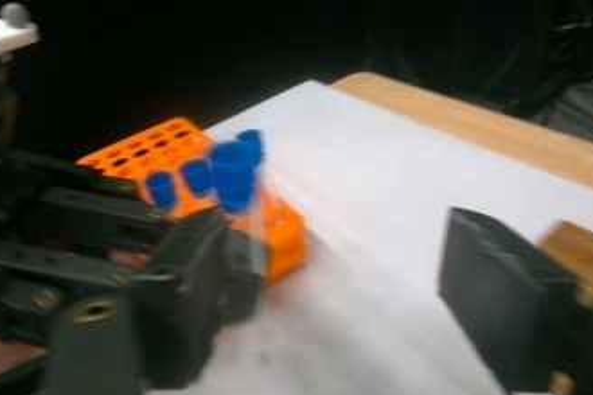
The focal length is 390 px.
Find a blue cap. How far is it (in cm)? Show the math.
Pixel: (194, 169)
Opposite edges: (190, 160), (205, 194)
Apparent size = √((205 - 190)² + (194 - 160)²) = 37 px
Physical size ≈ 2.1 cm
Distance = focal length · physical size / apparent size = 390 · 2.1 / 37 = 22.1 cm
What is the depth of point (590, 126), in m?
1.42
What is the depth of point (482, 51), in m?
1.34
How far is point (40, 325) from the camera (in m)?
0.11
